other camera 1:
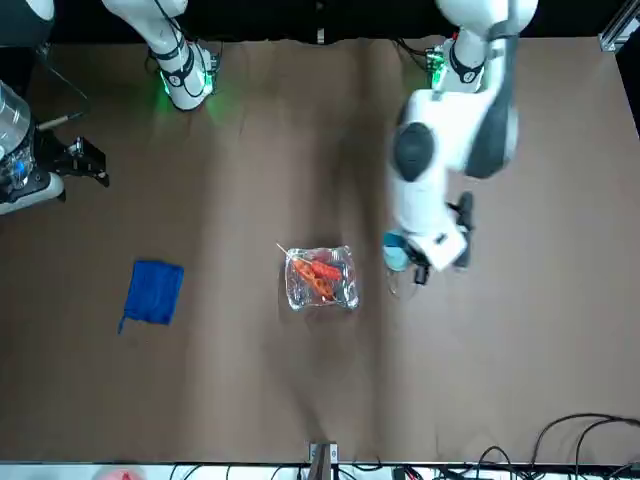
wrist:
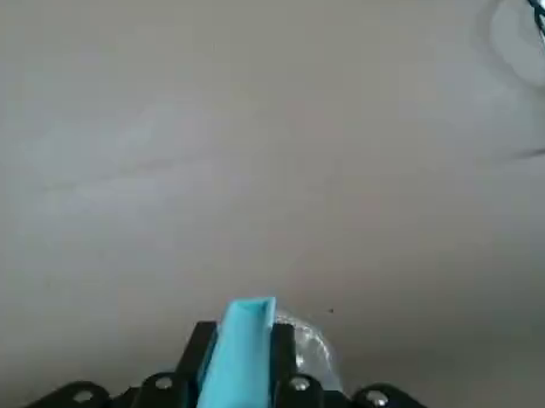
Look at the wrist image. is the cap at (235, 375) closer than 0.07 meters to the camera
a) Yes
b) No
b
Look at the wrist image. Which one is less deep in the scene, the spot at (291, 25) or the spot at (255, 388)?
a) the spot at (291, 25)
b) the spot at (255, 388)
b
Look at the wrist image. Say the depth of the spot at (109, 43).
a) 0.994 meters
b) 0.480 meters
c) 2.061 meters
b
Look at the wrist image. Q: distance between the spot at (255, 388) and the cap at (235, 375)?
0.007 meters.
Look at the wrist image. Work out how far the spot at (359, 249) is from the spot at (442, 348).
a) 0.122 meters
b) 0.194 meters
a
